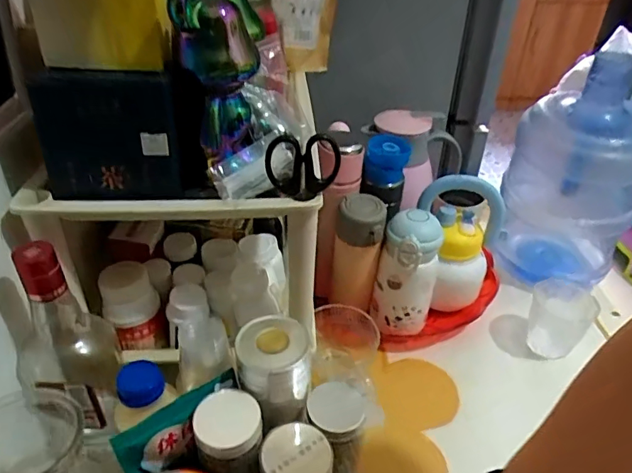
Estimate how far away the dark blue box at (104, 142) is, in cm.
42.0
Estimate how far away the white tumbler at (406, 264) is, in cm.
66.5
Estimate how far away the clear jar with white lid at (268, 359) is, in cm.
47.4
